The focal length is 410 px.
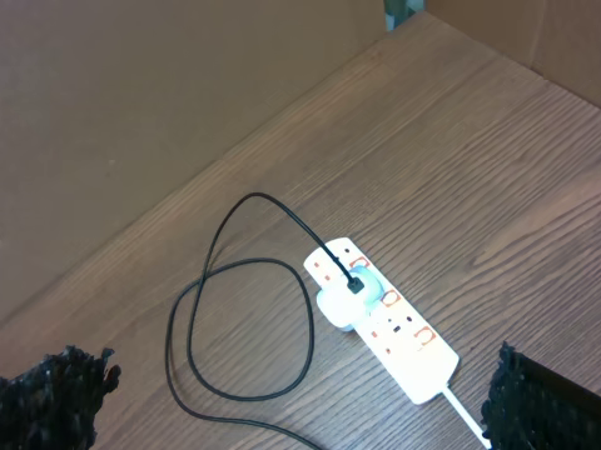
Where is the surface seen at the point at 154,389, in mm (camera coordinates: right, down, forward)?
(-185, 209, 514)

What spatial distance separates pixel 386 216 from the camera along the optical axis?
0.52 m

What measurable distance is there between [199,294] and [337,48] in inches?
16.80

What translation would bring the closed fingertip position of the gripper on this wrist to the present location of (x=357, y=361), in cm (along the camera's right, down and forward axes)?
(6.4, 11.9, 36.1)

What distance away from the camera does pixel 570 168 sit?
1.573 ft

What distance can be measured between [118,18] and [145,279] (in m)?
0.34

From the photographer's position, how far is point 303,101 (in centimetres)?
65.3

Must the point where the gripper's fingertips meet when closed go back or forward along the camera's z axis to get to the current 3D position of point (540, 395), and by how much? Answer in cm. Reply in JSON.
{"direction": "back", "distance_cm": 1.8}

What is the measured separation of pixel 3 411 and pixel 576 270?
49.9cm

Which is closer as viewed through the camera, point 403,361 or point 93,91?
point 403,361

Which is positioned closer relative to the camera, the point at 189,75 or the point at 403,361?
the point at 403,361

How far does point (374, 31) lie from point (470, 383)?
1.745 feet

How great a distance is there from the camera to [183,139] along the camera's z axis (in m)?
0.60

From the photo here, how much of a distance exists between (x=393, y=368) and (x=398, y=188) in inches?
9.07

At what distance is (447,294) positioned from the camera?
45.7 cm

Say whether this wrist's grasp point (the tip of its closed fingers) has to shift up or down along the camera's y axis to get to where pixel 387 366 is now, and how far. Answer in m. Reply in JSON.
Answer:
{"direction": "down", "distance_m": 0.113}

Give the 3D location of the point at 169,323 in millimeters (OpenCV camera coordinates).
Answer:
(-177, 133, 548)

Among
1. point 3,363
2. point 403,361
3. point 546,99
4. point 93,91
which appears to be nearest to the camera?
point 403,361

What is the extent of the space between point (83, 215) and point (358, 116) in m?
0.43

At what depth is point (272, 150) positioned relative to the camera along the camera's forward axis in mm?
627

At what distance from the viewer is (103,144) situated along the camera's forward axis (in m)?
0.54

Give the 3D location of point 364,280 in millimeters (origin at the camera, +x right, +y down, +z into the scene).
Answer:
(68, 59, 432)

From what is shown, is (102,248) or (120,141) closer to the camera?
(120,141)

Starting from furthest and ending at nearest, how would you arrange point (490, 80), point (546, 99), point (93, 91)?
point (490, 80), point (546, 99), point (93, 91)

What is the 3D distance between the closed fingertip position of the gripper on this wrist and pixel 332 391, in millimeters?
387

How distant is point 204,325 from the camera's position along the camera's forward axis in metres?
0.53

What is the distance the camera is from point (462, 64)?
59.2 cm
